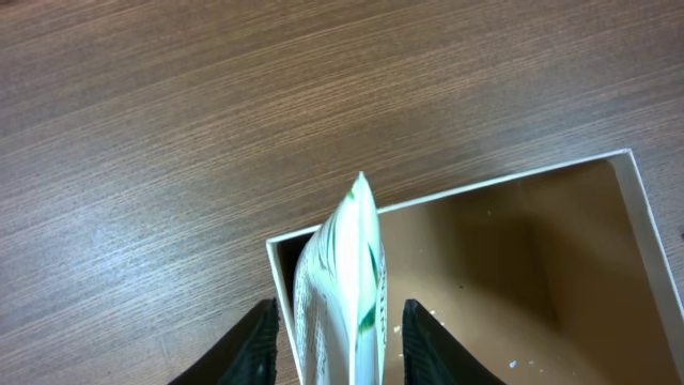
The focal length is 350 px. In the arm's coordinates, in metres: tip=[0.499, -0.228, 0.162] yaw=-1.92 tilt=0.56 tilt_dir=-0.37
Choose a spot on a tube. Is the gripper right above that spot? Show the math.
Tube: pixel (342, 266)
Spot straight below the gripper: (339, 316)
Offset right in the picture ~ 0.000 m
Offset up in the picture ~ 0.015 m
Picture right, in the arm's axes = (cos(yaw), sin(yaw)) = (cos(-1.92), sin(-1.92)) = (-0.342, -0.940)
Picture up, in the arm's axes = (-sin(yaw), cos(yaw)) = (0.940, -0.342)
Move = offset right * picture right + offset up * picture up = 0.000 * (-0.342, -0.940) + 0.015 * (0.940, -0.342) = (0.014, -0.005) m
Goal = tip + move = (0.499, -0.228) + (0.014, -0.005) = (0.513, -0.233) m
Distance to move = sqrt(0.014**2 + (-0.005)**2) = 0.015 m
Lined up (within 0.02 m)? 0.015 < 0.02, so yes
